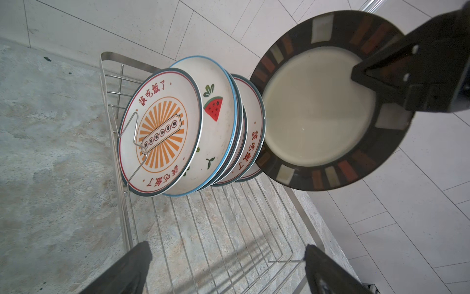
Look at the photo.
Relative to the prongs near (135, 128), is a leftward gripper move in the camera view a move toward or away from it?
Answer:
Toward.
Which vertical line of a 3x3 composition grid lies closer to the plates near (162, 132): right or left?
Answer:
Left.
